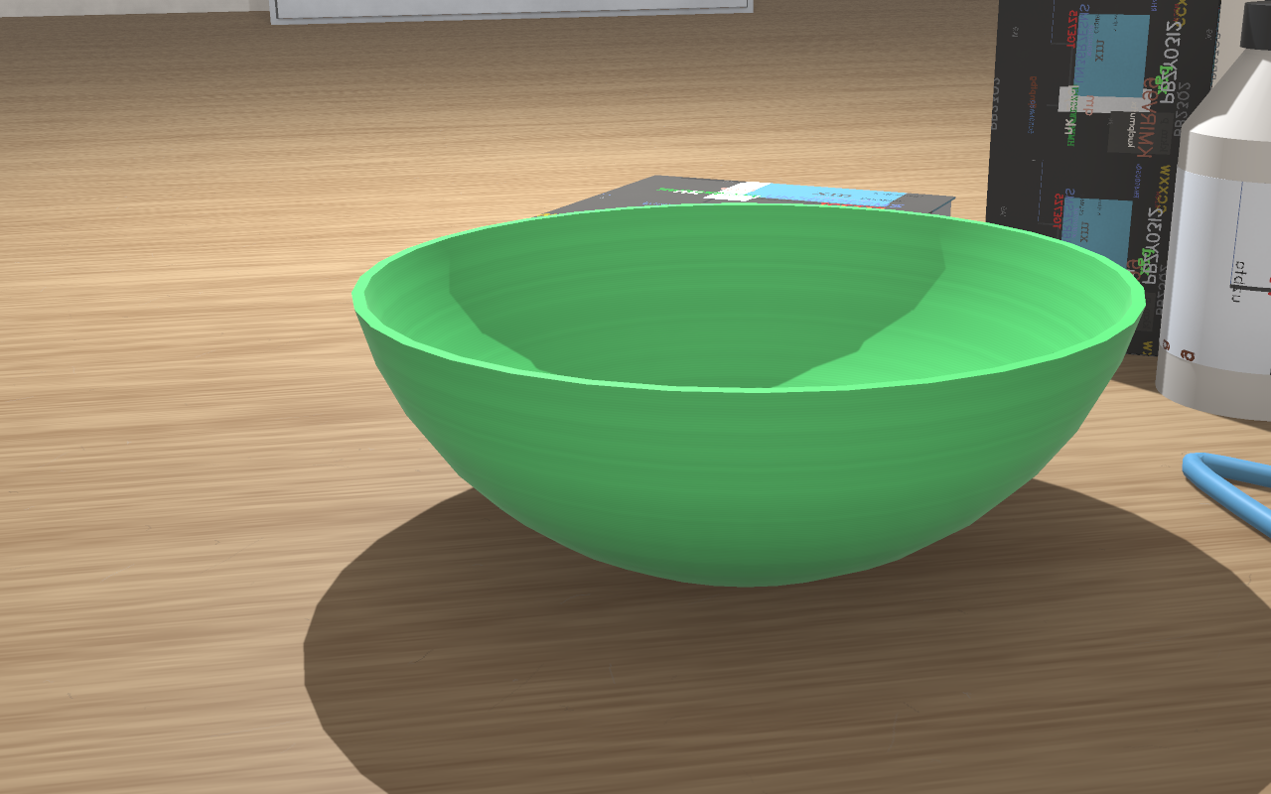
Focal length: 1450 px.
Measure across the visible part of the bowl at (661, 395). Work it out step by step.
Physical size ≈ 15.5 cm
Edge pixels: (394, 395), (1099, 395)
Size in the image = 1099 - 394 = 705 px
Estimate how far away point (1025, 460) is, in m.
0.309
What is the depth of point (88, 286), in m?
0.643
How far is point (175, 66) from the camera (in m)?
1.656
